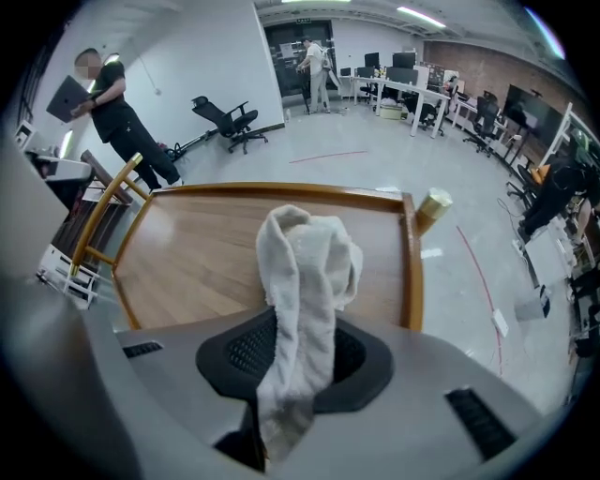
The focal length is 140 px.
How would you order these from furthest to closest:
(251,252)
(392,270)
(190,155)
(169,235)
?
(190,155)
(169,235)
(251,252)
(392,270)

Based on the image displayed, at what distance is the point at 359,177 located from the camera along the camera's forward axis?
1181mm

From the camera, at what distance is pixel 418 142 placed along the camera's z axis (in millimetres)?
1437

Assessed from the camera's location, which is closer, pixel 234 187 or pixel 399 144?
pixel 234 187

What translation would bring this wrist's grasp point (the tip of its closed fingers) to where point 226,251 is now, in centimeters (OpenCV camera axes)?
(-8.8, -3.7, 6.3)

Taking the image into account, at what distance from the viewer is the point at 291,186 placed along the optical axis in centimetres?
18.8

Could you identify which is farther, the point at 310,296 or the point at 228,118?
the point at 228,118

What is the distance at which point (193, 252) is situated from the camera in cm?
18.0

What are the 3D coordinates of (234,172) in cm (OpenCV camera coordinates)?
(-83.0, -84.0, 159.9)

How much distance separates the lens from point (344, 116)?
220.5cm

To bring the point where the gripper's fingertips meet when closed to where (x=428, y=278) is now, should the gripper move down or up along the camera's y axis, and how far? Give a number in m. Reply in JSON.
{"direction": "down", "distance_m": 0.183}

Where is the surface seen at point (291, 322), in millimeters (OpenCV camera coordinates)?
(-6, 54, 85)

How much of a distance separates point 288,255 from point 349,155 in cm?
171.1

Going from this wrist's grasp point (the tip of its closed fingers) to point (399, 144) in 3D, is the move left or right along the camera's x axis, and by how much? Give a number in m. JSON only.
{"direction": "right", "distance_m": 1.307}

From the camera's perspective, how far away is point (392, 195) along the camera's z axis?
14.7 cm

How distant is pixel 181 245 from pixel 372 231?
0.281 meters

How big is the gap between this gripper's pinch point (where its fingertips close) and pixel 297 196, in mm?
142

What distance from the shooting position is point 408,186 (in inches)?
41.25

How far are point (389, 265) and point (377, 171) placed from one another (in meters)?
1.429

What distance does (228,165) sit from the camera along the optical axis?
69.29 inches

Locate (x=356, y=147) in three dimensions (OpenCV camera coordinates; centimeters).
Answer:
(67.7, -111.3, 147.7)

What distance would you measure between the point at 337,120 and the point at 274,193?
2921 mm

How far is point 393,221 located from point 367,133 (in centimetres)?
232.7

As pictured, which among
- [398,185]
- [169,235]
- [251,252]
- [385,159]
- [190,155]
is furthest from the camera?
[190,155]

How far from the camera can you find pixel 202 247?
0.181 m

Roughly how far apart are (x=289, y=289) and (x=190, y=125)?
341.1 centimetres
